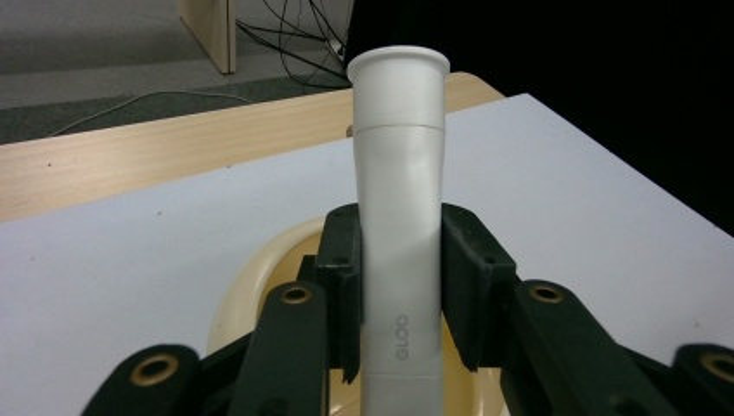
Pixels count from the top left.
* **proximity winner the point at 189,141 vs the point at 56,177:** The point at 56,177.
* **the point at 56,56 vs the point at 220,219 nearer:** The point at 220,219.
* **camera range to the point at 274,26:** 194.2 centimetres.
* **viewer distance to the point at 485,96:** 50.1 centimetres.
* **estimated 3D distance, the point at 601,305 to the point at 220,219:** 27.8 centimetres.
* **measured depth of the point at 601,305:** 27.4 centimetres.
